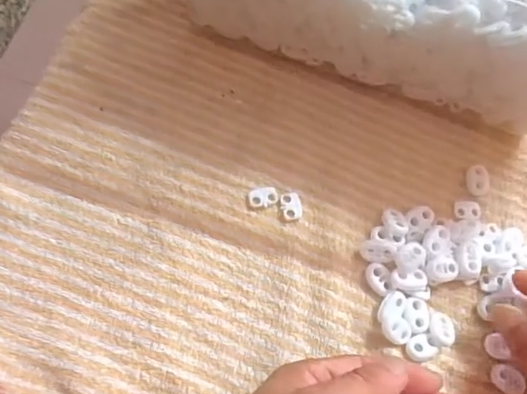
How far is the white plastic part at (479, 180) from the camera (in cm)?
36.1
